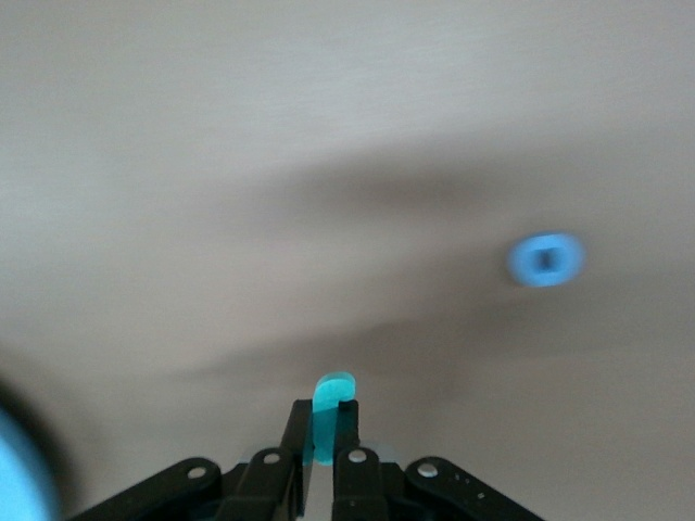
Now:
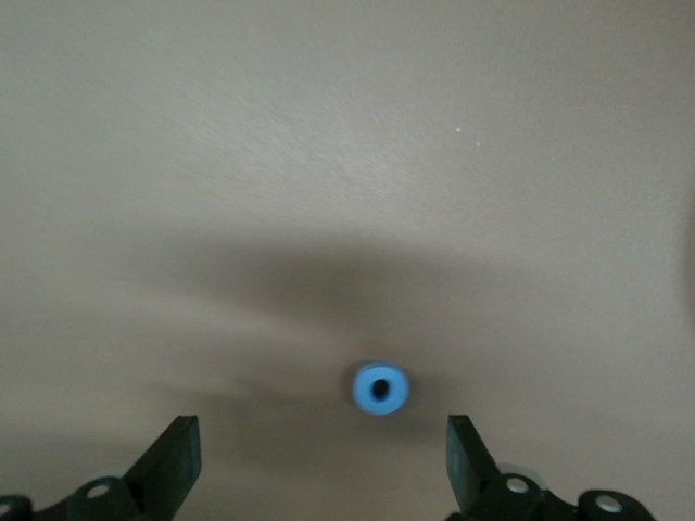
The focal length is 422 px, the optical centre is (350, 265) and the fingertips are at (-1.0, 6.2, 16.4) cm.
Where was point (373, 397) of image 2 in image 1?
[541, 270]
